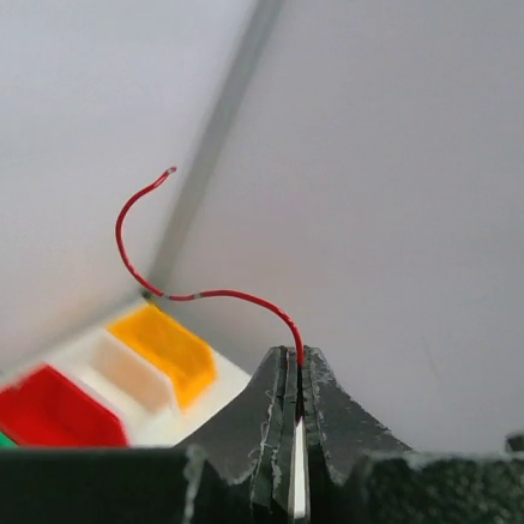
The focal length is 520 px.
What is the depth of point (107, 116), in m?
0.67
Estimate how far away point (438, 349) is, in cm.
91.2
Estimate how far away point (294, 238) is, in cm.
93.3
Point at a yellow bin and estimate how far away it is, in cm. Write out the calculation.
Position in the image: (180, 354)
Opposite edges: (134, 313), (205, 388)
Apparent size = sqrt((205 - 134)^2 + (388 - 313)^2) = 103 px
Actual size ≈ 18.1 cm
Depth = focal length * actual size / apparent size = 520 * 18.1 / 103 = 91.4 cm
